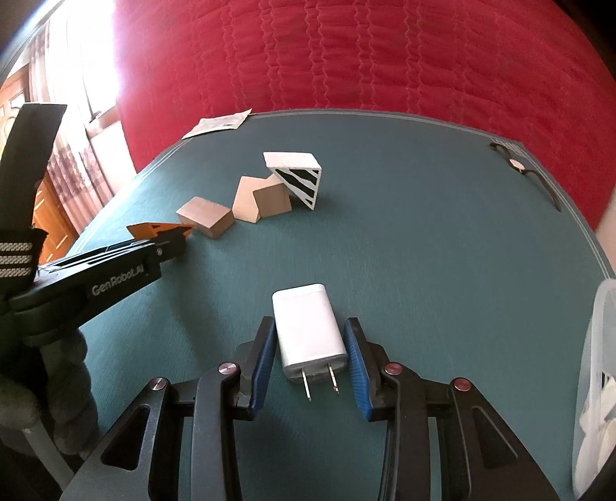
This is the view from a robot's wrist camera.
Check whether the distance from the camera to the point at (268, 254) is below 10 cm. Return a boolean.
false
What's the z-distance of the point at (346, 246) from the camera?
17.3 cm
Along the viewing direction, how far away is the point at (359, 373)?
8.2 cm
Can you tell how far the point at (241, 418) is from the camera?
6.5 cm
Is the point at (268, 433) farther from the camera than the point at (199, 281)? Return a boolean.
false
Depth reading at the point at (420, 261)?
15.7 cm
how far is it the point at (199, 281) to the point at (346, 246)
11.2 cm
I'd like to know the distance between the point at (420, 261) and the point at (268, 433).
14.6 cm
